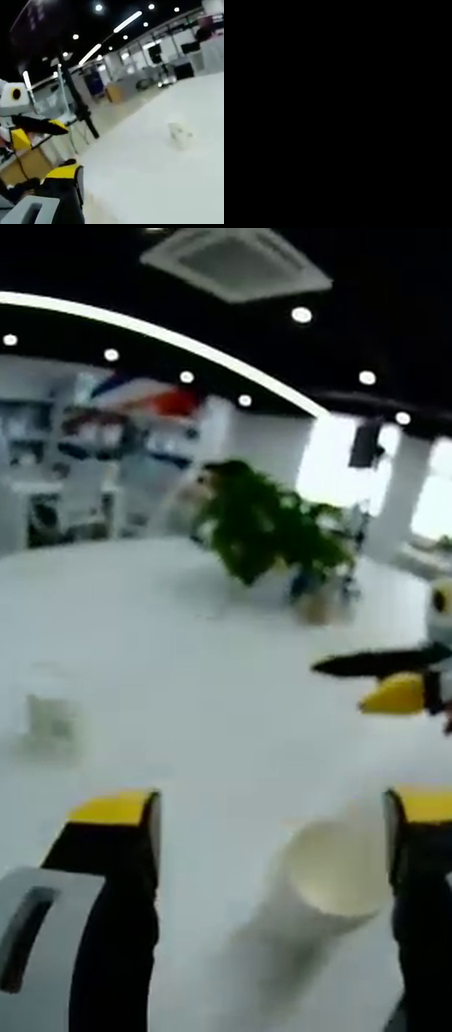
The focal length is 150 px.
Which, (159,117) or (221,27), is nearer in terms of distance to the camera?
(159,117)

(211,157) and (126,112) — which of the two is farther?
(126,112)

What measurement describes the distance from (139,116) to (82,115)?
0.31 meters

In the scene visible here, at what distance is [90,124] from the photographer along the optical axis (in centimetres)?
85.0

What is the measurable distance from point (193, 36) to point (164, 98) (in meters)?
5.15

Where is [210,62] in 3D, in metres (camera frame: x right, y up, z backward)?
(0.688, 0.362, -0.873)

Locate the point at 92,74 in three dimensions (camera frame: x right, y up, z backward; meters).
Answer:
(-0.787, 1.368, -5.600)

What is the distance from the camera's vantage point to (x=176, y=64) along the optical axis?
14.124 ft

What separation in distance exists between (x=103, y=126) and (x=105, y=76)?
243.1cm

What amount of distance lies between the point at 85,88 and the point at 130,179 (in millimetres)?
5606

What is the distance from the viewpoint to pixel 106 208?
0.29m

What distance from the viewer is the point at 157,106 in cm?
77.1

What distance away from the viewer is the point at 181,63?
4.09m

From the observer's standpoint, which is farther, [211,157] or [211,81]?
[211,81]

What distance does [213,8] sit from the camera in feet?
10.17

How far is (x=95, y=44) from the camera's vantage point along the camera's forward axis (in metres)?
5.30

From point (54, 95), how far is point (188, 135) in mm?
6154

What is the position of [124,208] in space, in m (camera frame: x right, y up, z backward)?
(0.009, -0.196, -0.266)

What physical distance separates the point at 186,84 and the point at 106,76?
4.84 m

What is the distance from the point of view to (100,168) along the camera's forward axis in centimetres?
46.0

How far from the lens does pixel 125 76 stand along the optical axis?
210.49 inches

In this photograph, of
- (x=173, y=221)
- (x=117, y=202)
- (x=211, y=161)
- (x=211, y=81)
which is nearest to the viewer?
(x=173, y=221)

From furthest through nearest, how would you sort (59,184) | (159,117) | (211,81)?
(211,81)
(159,117)
(59,184)
